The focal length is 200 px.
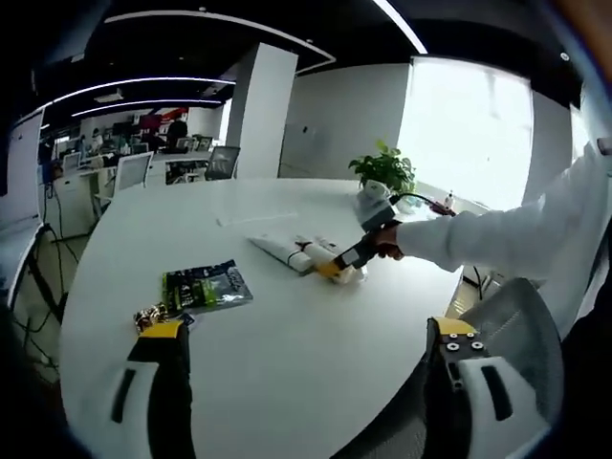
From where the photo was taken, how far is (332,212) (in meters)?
0.813

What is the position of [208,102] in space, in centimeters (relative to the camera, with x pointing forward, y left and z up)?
(444.6, 290.4, 366.2)

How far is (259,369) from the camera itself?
0.676 feet

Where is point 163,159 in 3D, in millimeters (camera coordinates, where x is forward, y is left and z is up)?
(1842, 1757, 846)

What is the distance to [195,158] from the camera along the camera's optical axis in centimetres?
215.2

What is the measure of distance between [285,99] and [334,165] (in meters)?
1.397

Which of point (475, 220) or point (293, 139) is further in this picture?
point (293, 139)

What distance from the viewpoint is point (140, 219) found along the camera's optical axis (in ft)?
1.606

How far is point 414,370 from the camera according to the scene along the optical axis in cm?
22.0

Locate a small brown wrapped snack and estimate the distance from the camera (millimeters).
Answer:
[150,315], 219 millimeters

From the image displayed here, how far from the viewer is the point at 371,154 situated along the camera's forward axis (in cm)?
271.7

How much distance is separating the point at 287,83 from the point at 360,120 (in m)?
1.340

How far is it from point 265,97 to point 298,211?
2.723 meters

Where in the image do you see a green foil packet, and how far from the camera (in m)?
[204, 285], 0.319 m

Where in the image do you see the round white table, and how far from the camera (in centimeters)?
(277, 316), 29.9 centimeters

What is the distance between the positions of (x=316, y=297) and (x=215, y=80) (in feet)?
19.230

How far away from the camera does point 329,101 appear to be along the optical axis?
3123mm

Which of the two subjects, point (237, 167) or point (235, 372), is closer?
point (235, 372)

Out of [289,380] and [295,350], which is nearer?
[289,380]

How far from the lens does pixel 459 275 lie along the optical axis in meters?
0.487
